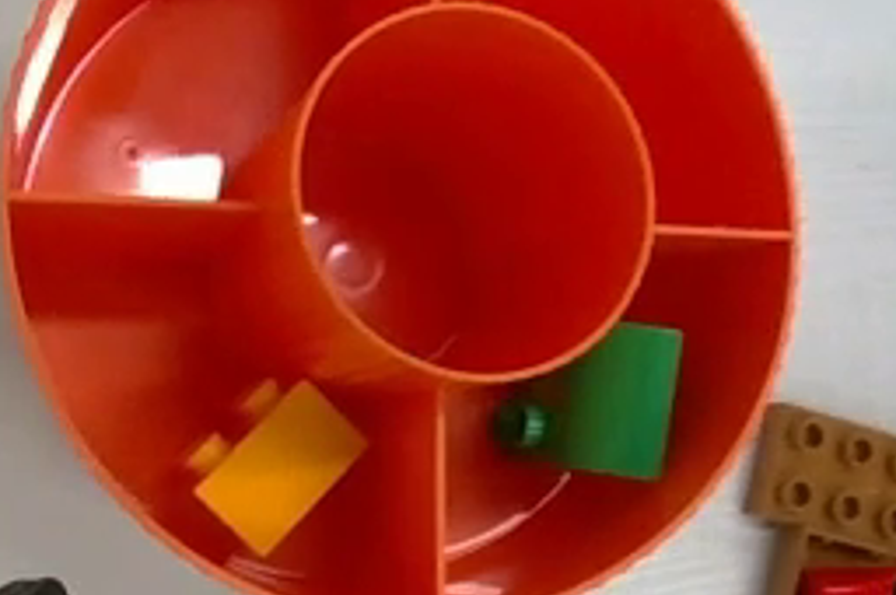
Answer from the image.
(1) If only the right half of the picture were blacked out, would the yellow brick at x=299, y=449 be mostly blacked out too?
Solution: No
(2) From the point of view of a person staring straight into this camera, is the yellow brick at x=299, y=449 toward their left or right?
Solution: Right
